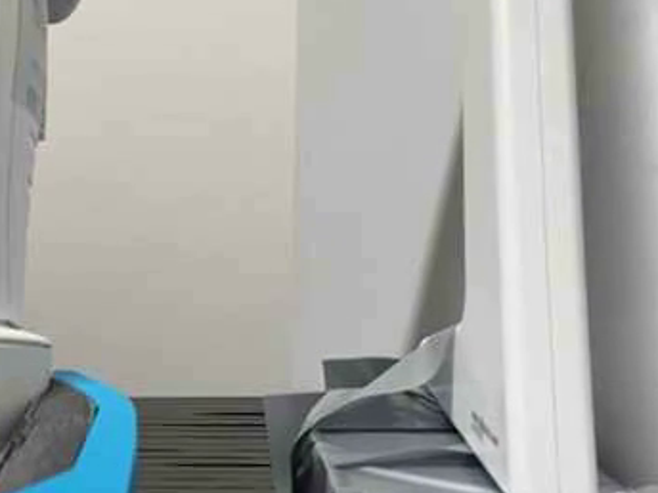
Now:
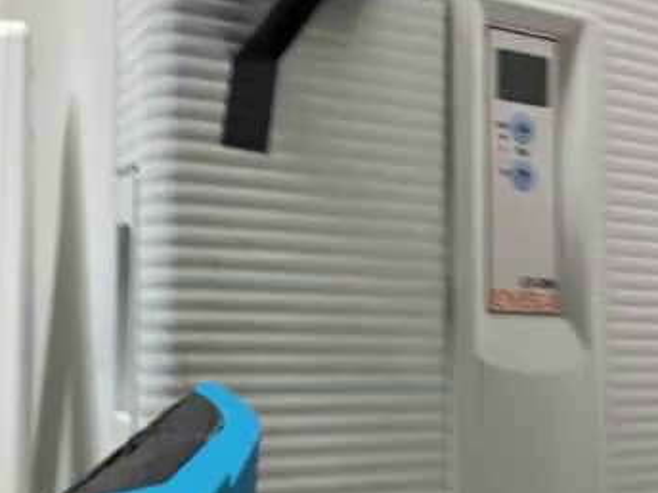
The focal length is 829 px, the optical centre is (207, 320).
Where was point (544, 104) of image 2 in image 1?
out of view
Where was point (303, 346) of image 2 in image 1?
out of view
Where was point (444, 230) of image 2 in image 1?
out of view
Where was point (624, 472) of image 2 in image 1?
out of view
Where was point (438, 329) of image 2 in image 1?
out of view
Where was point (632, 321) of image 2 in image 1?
out of view
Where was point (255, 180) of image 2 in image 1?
out of view
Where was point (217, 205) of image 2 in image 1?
out of view
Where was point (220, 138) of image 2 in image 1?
out of view
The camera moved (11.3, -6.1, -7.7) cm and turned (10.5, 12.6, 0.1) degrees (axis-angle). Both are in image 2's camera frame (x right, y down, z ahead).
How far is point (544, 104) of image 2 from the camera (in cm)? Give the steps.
In image 1: out of view, so can't triangulate
Depth by eye ≈ 36.1 cm
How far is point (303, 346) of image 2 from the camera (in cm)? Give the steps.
In image 1: out of view, so can't triangulate
Depth by eye ≈ 30.6 cm
